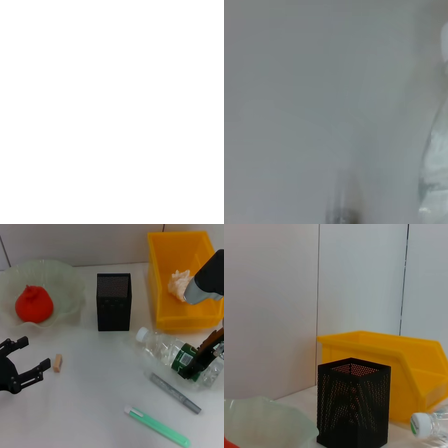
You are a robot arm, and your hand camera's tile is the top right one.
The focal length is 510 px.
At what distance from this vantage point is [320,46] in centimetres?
24.2

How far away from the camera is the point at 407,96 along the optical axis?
22.9cm

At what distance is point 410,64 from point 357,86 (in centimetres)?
2.7

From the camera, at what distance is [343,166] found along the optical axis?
224 millimetres

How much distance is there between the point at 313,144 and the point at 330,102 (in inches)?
0.82

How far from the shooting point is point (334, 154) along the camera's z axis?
0.741 feet

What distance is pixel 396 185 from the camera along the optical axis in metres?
0.218

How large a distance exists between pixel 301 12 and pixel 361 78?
0.046 metres

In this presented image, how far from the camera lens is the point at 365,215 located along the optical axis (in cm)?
21.6

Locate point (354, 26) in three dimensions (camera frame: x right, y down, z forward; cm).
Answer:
(0.9, -4.1, 24.3)

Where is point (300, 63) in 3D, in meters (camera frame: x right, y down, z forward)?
(-0.017, -0.023, 0.241)

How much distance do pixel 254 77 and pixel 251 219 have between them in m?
0.064

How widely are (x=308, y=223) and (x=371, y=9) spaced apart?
4.09 inches

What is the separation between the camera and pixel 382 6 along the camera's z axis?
0.244 m

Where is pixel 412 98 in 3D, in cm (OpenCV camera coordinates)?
(3.4, -0.6, 22.9)

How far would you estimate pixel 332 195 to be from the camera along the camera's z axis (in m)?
0.221

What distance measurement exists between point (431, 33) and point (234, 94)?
0.096 m

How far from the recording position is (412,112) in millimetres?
227
